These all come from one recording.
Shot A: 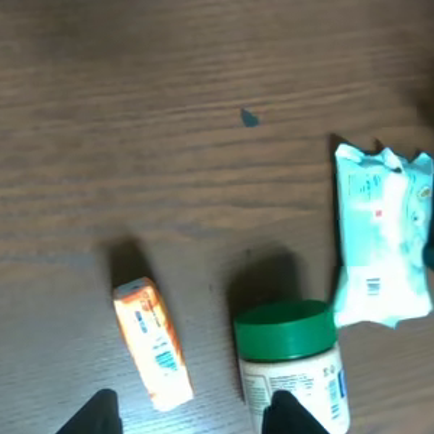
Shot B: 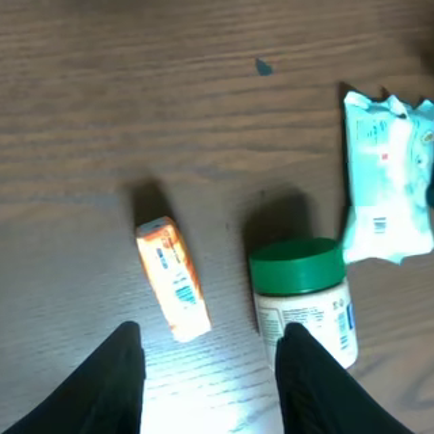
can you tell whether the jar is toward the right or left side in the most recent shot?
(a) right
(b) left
(a)
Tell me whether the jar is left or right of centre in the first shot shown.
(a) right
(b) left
(a)
